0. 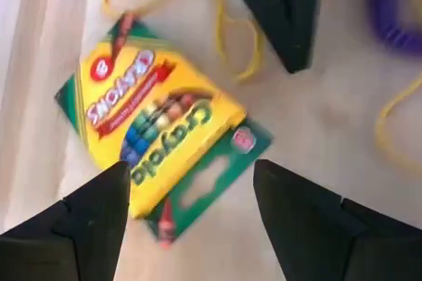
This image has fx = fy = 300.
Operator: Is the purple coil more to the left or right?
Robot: right
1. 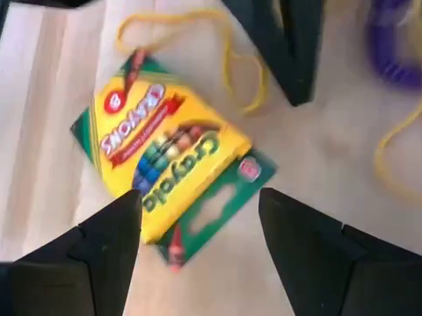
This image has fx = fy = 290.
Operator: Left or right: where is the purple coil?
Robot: right
